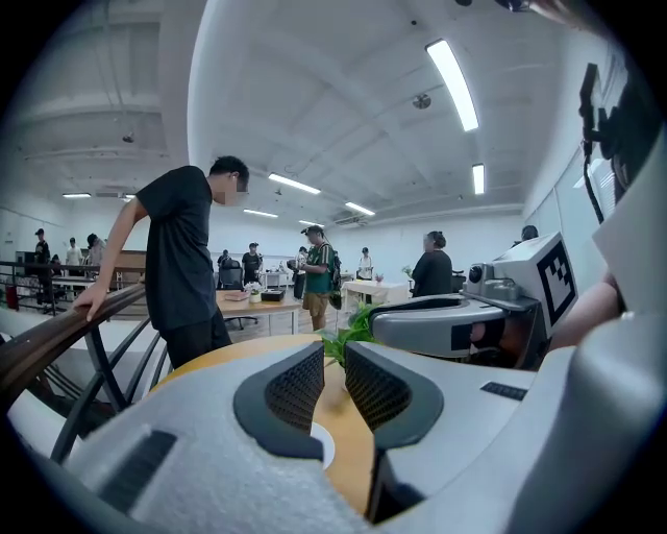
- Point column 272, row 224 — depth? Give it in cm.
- 594.7cm
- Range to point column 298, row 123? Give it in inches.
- 87.1in
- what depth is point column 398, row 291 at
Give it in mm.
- 2966mm
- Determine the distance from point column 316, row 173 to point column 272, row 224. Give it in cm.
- 304.0cm
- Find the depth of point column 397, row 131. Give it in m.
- 2.342m
